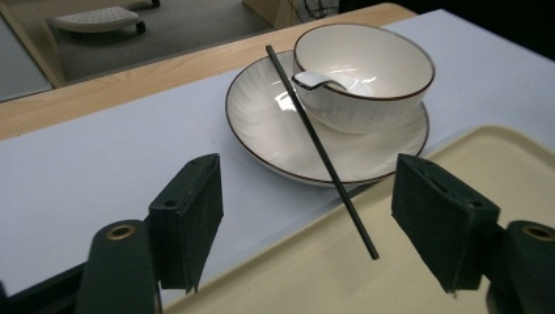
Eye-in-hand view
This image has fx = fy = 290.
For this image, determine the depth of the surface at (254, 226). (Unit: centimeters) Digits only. 20.8
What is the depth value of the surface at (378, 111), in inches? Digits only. 8.0
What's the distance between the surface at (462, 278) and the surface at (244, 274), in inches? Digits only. 5.4
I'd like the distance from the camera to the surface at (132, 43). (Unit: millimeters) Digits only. 1465
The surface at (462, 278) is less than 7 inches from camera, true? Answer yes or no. Yes
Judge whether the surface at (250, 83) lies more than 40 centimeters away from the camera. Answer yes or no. No
